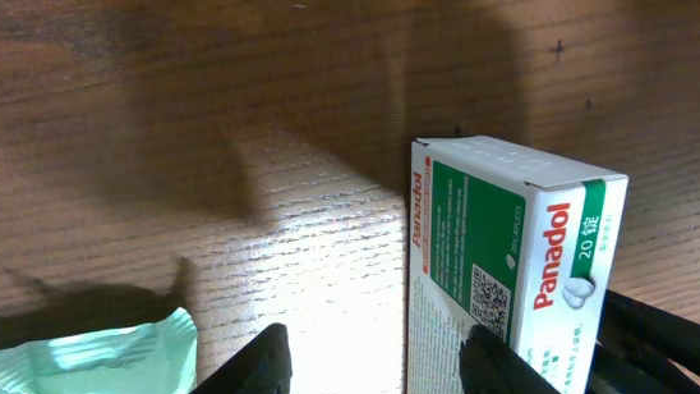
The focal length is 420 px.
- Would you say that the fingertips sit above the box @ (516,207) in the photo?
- No
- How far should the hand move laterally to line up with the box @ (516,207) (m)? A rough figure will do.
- Right 0.03 m
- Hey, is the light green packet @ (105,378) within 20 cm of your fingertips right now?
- Yes
